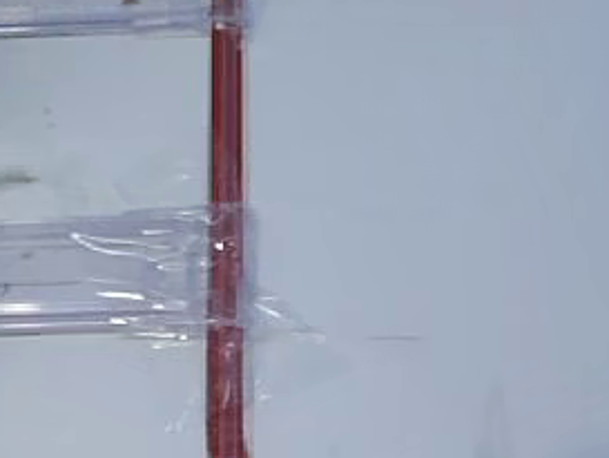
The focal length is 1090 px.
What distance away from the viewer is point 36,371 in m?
0.304

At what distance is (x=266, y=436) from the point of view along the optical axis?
0.965ft

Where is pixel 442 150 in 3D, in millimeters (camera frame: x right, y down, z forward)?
(42, -24, 339)

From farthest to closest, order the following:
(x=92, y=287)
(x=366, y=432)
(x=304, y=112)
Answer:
(x=304, y=112) > (x=92, y=287) > (x=366, y=432)

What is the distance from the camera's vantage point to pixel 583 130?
34.2 cm

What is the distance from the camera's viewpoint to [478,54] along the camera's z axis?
1.170 feet

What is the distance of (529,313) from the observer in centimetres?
31.1

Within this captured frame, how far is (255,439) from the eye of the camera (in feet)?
0.964

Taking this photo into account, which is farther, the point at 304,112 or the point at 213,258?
the point at 304,112

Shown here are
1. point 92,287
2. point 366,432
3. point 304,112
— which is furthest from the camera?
point 304,112

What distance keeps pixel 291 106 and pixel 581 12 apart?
9.9 centimetres

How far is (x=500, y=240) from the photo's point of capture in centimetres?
32.3

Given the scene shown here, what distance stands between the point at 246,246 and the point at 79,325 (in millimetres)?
54

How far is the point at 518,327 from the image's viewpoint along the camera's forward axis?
0.310 m

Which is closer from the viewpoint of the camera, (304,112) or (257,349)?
(257,349)

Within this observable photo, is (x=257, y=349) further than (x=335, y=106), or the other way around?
(x=335, y=106)

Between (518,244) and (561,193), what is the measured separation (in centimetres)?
2.2

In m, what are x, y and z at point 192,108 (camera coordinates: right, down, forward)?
(-0.036, -0.038, 0.348)

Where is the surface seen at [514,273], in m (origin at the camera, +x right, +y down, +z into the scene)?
(0.060, 0.013, 0.318)

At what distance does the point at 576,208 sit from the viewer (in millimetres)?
328

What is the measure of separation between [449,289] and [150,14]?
0.454 feet

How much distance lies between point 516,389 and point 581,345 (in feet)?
0.075

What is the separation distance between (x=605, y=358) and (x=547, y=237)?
4.0 centimetres
